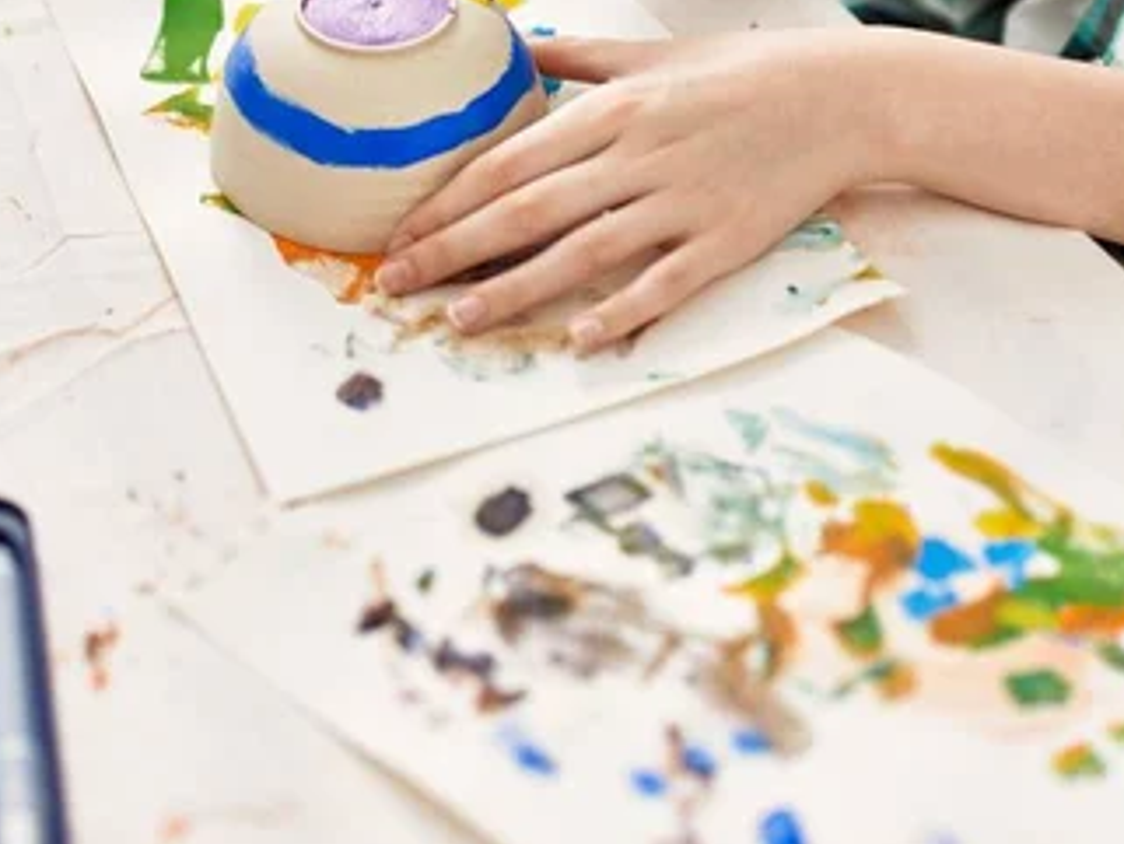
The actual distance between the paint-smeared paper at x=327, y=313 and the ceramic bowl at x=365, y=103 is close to 0.071 m.
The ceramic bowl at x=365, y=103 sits 0.960 m from the camera.
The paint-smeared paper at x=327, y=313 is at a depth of 0.956 m.
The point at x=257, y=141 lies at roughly 0.975 m from the camera.
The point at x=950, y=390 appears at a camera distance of 0.925 m.
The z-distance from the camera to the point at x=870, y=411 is 0.918 m.
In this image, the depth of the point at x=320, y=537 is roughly 0.881 m.
